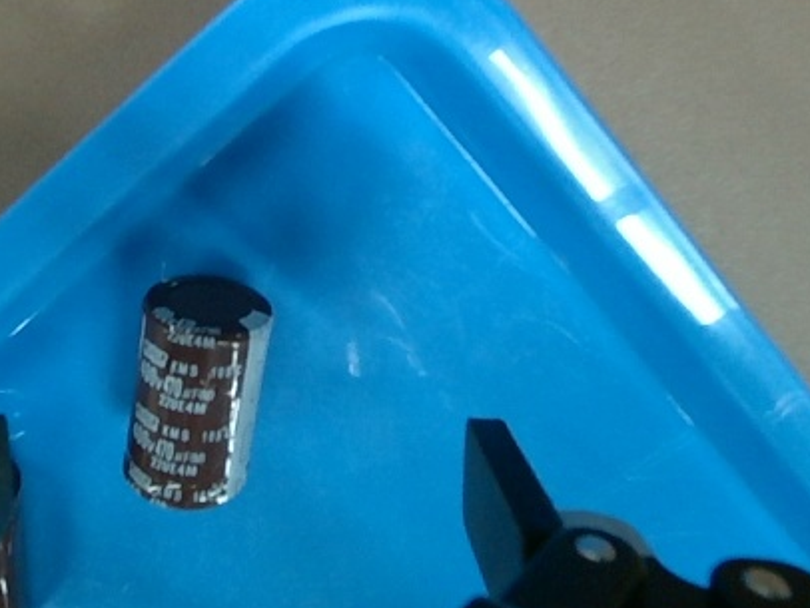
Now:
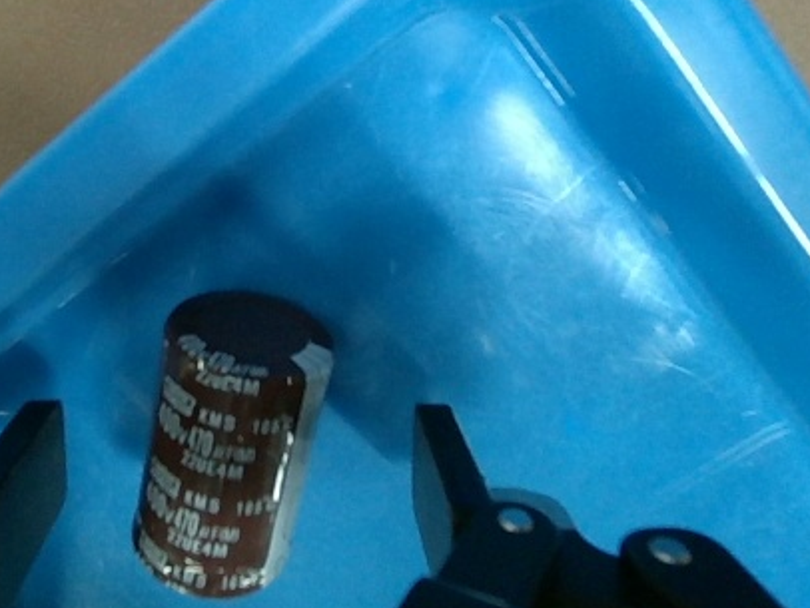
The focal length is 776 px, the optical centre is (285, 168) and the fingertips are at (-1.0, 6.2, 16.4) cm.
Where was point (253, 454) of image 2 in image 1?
[212, 394]
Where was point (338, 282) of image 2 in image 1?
[274, 263]
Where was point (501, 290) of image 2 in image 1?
[403, 266]
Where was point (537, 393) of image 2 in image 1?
[437, 344]
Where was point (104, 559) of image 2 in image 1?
[101, 497]
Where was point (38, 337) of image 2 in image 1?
[46, 316]
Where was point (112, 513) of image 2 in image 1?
[105, 456]
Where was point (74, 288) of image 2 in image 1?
[72, 276]
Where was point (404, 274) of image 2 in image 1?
[325, 256]
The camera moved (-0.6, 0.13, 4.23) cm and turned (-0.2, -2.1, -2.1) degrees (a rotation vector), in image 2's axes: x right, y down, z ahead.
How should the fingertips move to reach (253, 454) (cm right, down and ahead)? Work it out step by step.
Same point in image 1: (212, 394)
Lens distortion: small
Corrected for the turn = (212, 394) rotated by (0.2, 2.1, 2.1) degrees = (233, 388)
Shift in y = 388 − 454 = -66 px
Pixels from centre = 388 − 168 = 220 px
Depth = (focal length × move down − pixels from centre × move ahead) / shift = (776 × 0.13 − 220 × 4.23) / (-66) = (100.88 − 930.6) / (-66) = -829.72 / (-66) = 12.6 cm
Right of the camera = (x − centre x) × depth / focal length = (253 − 285) × 12.6 / 776 = -0.5 cm
Down from the camera = (y − centre y) × depth / focal length = (454 − 168) × 12.6 / 776 = 4.6 cm
From the fingertips = (right, down, depth) − fingertips = (-0.5, 4.6, 12.6) − (-1.0, 6.2, 16.4) = (0.5, -1.6, -3.8) cm
Between the fingers? no
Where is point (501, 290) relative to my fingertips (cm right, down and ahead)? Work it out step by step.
Same point in image 1: (403, 266)
Lens distortion: small
Corrected for the turn = (403, 266) rotated by (0.2, 2.1, 2.1) degrees = (429, 269)
Shift in x = 429 − 501 = -72 px
Pixels from centre = 429 − 285 = 144 px
Depth = (focal length × move right − pixels from centre × move ahead) / shift = (776 × (-0.6) − 144 × 4.23) / (-72) = (-465.6 − 609.12) / (-72) = -1074.72 / (-72) = 14.9 cm
Right of the camera = (x − centre x) × depth / focal length = (501 − 285) × 14.9 / 776 = 4.1 cm
Down from the camera = (y − centre y) × depth / focal length = (290 − 168) × 14.9 / 776 = 2.3 cm
From the fingertips = (right, down, depth) − fingertips = (4.1, 2.3, 14.9) − (-1.0, 6.2, 16.4) = (5.1, -3.9, -1.5) cm
Between the fingers? no
